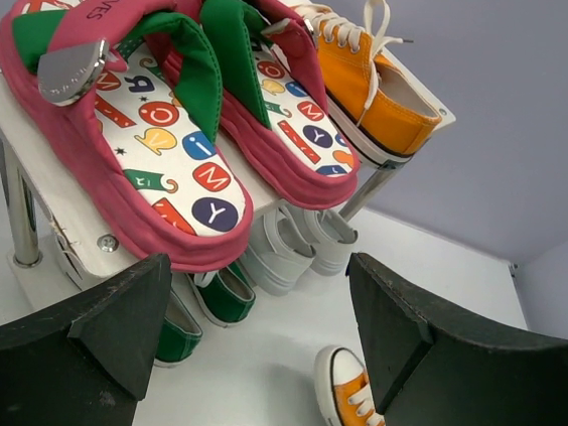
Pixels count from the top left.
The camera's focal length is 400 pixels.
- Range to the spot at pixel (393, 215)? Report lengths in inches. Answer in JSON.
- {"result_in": 35.6}
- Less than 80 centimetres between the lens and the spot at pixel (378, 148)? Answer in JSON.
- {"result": true}
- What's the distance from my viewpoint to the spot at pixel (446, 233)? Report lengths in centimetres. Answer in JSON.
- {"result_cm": 93.9}
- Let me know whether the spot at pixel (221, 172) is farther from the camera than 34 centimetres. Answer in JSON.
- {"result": false}
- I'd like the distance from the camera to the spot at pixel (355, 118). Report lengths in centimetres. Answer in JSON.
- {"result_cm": 36.0}
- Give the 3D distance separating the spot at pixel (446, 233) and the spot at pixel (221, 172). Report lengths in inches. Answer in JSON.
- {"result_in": 32.3}
